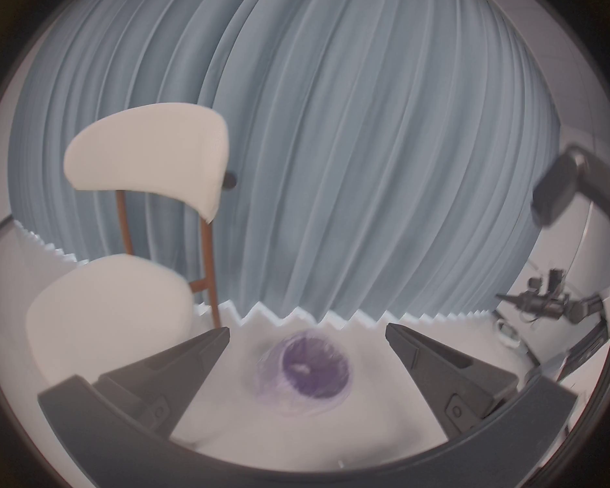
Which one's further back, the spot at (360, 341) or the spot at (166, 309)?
spot at (360, 341)
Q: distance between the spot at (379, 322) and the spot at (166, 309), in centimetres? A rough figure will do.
110
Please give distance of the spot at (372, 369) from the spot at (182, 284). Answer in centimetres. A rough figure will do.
87
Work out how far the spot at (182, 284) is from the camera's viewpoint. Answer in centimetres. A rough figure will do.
34
